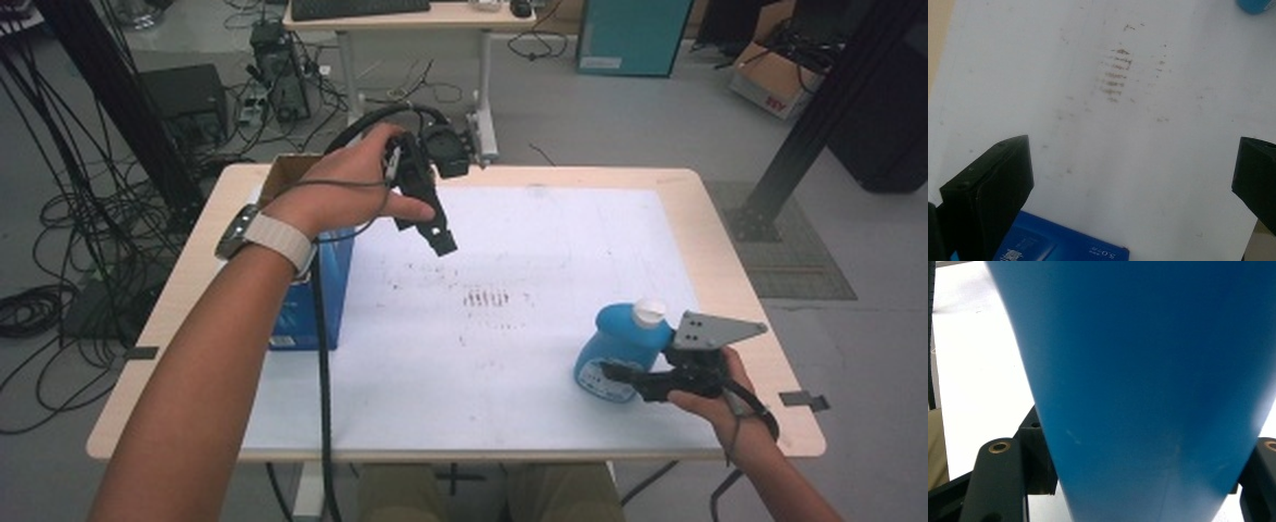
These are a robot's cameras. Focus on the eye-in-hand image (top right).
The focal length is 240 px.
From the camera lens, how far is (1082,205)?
1.096ft

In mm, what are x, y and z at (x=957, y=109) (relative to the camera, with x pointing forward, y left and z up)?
(362, 218, 32)

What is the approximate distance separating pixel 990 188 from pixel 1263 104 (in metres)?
0.332

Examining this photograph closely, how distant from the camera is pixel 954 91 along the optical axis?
0.361 metres

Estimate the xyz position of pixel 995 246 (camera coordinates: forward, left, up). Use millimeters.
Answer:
(70, 32, -34)

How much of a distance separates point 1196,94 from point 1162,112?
0.163ft

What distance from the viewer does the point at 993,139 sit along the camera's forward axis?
13.95 inches

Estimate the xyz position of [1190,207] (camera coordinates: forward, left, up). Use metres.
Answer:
(0.310, -0.118, -0.102)

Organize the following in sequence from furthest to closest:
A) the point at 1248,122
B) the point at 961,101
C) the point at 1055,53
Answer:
the point at 961,101, the point at 1055,53, the point at 1248,122

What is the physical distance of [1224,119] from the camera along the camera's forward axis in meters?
0.301

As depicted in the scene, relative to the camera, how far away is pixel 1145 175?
12.55 inches

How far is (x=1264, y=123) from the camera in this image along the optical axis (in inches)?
11.58

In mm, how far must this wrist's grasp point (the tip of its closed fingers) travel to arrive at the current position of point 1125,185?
222

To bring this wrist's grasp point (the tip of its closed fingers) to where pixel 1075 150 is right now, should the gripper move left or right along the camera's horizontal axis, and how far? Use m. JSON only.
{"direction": "left", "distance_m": 0.050}

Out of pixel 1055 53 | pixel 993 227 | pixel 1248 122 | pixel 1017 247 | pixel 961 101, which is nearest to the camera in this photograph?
pixel 993 227

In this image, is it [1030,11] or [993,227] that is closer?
[993,227]

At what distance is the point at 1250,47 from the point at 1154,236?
27.8cm

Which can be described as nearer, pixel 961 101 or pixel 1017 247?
pixel 1017 247

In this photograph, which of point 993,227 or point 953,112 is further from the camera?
point 953,112

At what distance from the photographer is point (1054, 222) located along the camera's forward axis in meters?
0.341

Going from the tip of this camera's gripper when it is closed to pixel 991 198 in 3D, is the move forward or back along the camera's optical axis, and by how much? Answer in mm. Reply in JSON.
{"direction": "back", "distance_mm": 46}

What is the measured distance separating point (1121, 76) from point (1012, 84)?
6.28 inches

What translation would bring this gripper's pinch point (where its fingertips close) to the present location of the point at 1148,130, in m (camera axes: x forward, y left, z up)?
(0.204, -0.050, 0.007)

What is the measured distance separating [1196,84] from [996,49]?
287 millimetres

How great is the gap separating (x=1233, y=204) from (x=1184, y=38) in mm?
227

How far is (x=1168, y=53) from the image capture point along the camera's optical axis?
1.017 feet

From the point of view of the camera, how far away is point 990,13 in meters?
0.347
